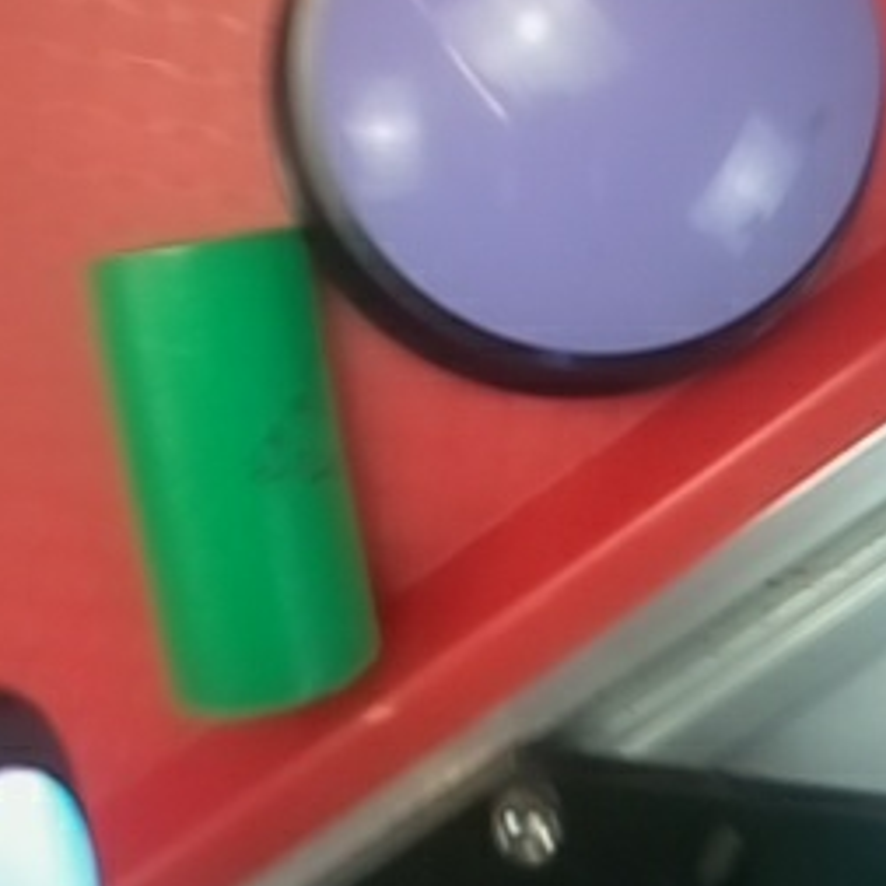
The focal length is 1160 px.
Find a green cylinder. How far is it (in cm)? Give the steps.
Position in the image: (215, 358)
Edges: (195, 244), (279, 709)
Span in the image = sqrt((279 - 195)^2 + (709 - 244)^2) = 473 px
Actual span: about 6.3 cm
Depth = focal length * actual span / span in the image = 1160 * 6.3 / 473 = 15.5 cm
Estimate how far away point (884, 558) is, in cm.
17.2
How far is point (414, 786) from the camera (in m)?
0.164
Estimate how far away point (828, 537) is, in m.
0.170
